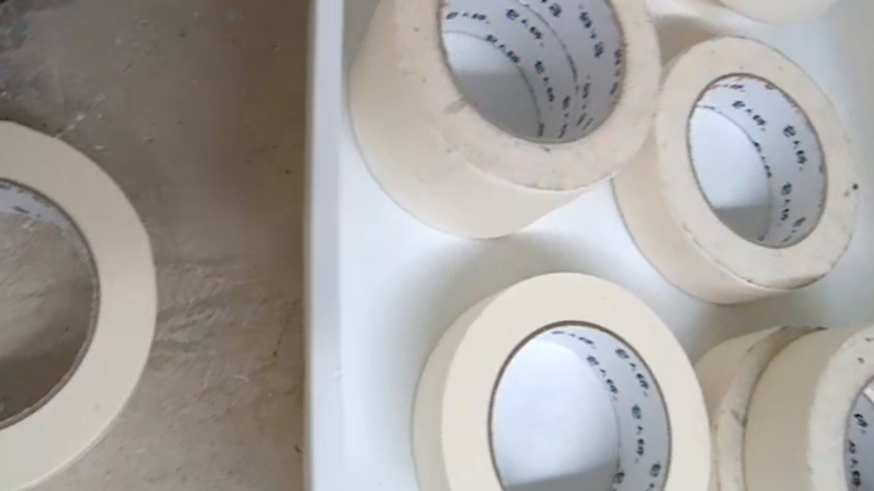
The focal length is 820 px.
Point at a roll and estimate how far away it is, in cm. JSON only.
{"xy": [508, 49], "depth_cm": 39.3}
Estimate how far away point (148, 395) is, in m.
0.306
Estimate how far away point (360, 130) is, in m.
0.342
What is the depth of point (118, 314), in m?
0.276
